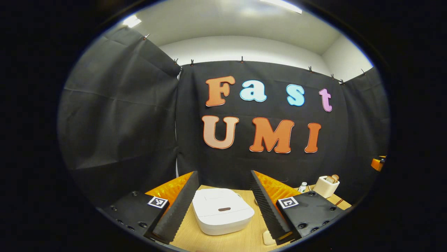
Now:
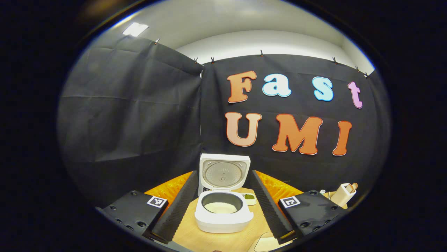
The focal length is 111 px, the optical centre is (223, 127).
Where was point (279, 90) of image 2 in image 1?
[255, 96]
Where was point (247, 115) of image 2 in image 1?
[224, 118]
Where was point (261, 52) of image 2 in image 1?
[241, 58]
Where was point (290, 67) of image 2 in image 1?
[267, 75]
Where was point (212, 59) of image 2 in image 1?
[192, 61]
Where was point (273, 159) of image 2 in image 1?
[251, 159]
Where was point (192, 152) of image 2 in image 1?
[169, 156]
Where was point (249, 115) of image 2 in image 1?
[226, 118]
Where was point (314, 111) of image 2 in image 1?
[286, 115]
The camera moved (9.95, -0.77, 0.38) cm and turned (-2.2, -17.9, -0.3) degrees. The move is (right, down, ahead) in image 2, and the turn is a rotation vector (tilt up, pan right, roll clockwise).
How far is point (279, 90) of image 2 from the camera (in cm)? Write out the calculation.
Match in image 1: (255, 96)
Lens distortion: too large to triangulate
Depth by eye ≈ 75.9 cm
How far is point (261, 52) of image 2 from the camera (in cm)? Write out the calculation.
Match in image 1: (241, 58)
Lens distortion: too large to triangulate
Depth by eye ≈ 82.5 cm
